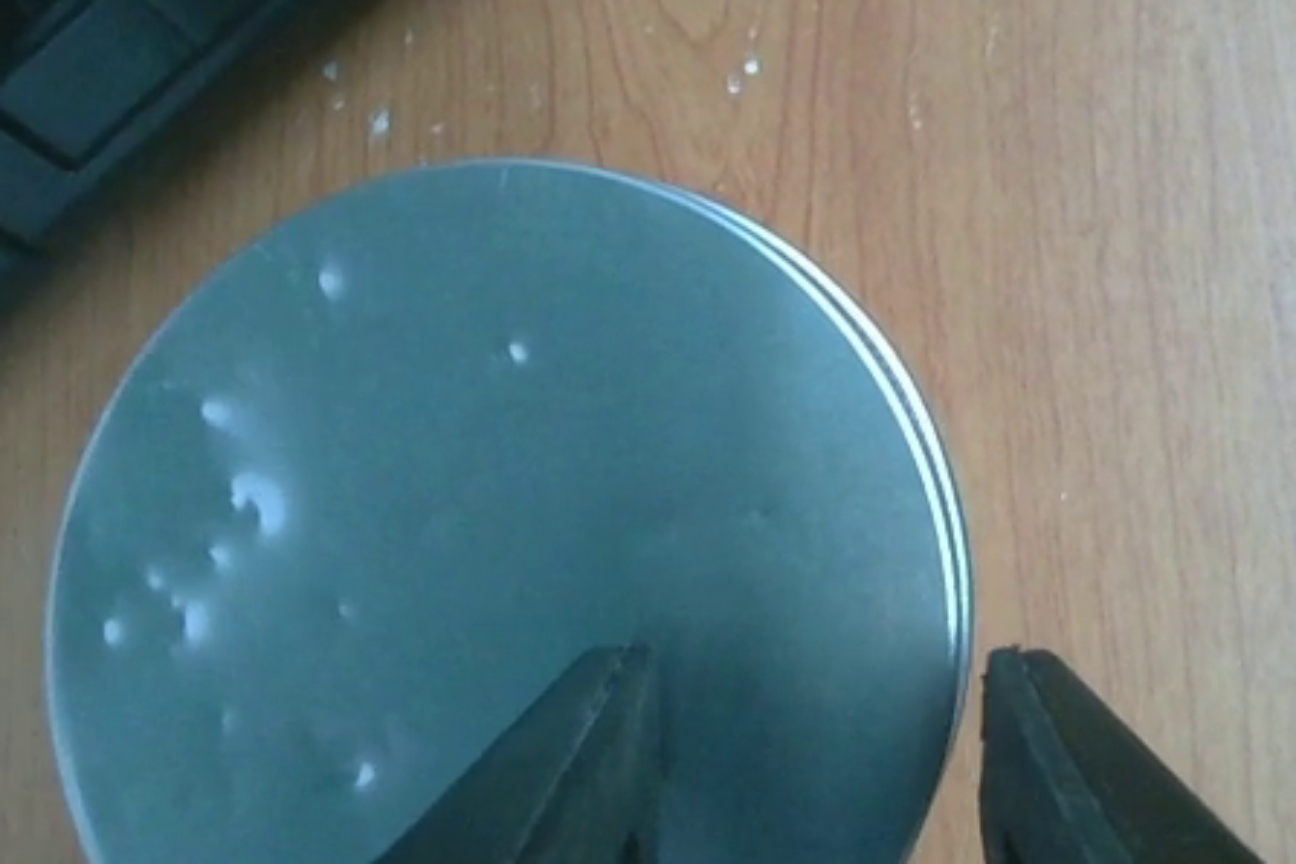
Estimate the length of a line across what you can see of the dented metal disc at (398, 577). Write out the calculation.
Actual size: about 8.3 cm
Edge pixels: (55, 570), (965, 590)
Apparent size = sqrt((965 - 55)^2 + (590 - 570)^2) = 910 px
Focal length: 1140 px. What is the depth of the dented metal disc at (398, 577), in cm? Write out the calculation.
Depth = focal length * actual size / apparent size = 1140 * 8.3 / 910 = 10.4 cm
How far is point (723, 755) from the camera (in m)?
0.096
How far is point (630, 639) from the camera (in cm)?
9.8
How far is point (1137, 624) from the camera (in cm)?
18.8
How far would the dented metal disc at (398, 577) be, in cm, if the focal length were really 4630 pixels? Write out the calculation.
Depth = focal length * actual size / apparent size = 4630 * 8.3 / 910 = 42.2 cm
